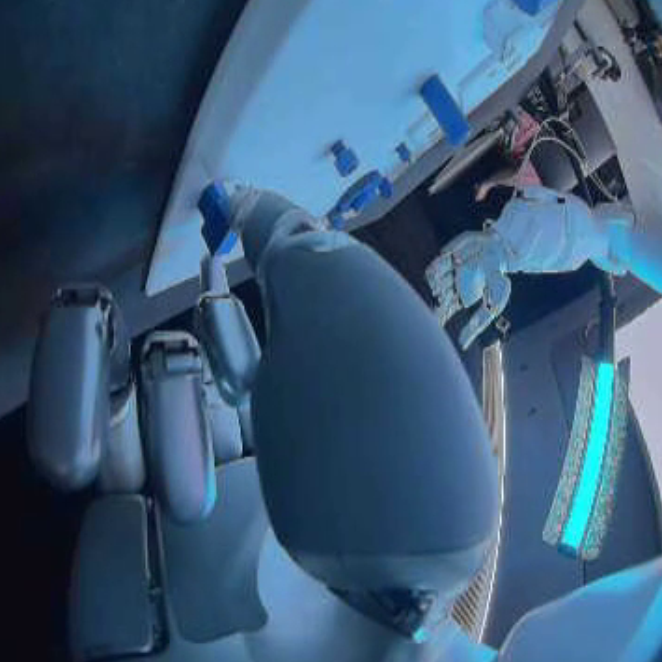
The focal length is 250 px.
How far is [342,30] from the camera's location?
0.058 m

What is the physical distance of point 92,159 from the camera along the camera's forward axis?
51mm

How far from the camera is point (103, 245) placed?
8.6 cm

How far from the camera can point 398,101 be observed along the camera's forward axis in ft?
0.413

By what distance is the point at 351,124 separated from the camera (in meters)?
0.119

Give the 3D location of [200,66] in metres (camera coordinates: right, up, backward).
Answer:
(-0.039, 0.070, -0.056)

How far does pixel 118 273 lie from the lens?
0.367 ft

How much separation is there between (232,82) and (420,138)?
0.807 ft

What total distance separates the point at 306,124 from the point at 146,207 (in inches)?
3.20

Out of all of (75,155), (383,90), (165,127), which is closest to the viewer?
(75,155)

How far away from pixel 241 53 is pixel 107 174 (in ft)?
0.199

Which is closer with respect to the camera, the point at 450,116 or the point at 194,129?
the point at 194,129

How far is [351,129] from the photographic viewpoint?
0.411ft

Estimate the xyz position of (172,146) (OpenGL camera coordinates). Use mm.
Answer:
(-61, 59, -75)

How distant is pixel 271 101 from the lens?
6.9cm

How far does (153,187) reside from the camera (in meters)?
0.085

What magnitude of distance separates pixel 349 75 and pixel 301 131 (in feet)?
0.094

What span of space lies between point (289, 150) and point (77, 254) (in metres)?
0.110

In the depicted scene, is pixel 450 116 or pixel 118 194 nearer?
pixel 118 194

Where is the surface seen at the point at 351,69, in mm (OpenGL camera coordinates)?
(12, 79, -77)

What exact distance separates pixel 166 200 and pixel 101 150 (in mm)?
47

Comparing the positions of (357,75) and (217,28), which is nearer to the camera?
(217,28)

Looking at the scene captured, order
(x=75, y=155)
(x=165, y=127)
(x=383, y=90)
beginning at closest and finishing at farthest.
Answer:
(x=75, y=155) → (x=165, y=127) → (x=383, y=90)
